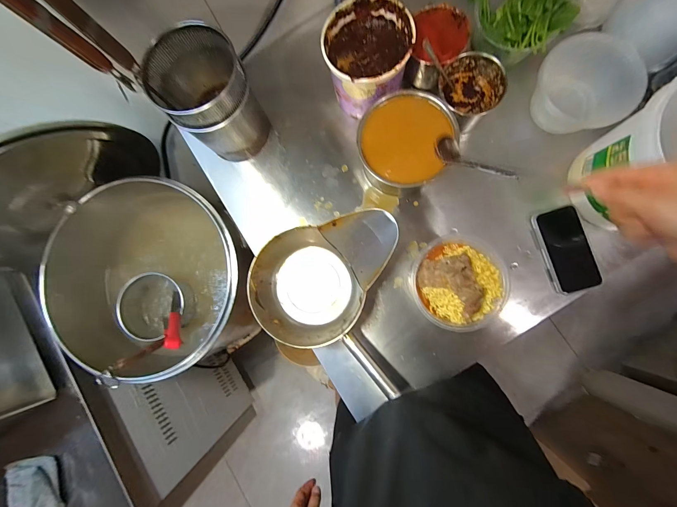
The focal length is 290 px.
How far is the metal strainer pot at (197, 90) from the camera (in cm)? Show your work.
Edges: (157, 37), (261, 149)
Real size ≈ 29.2 cm
Size in the image = √((261 − 157)² + (149 − 37)²) = 153 px
Depth = focal length × real size / size in the image = 290 × 29.2 / 153 = 55.3 cm
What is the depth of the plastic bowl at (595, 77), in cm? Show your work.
Edges: (536, 82), (647, 82)
Real size ≈ 21.1 cm
Size in the image = 647 − 536 = 111 px
Depth = focal length × real size / size in the image = 290 × 21.1 / 111 = 55.1 cm
